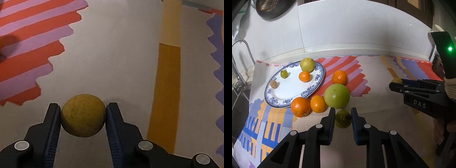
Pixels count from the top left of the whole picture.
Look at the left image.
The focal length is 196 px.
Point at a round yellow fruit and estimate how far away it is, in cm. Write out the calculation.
Position in the image: (83, 115)
Edges: (61, 115), (105, 115)
Apparent size = 105 - 61 = 44 px
Actual size ≈ 2.5 cm
Depth = focal length · actual size / apparent size = 196 · 2.5 / 44 = 11.1 cm
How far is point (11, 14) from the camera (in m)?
0.256
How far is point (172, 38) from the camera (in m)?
0.206
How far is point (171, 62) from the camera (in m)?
0.184
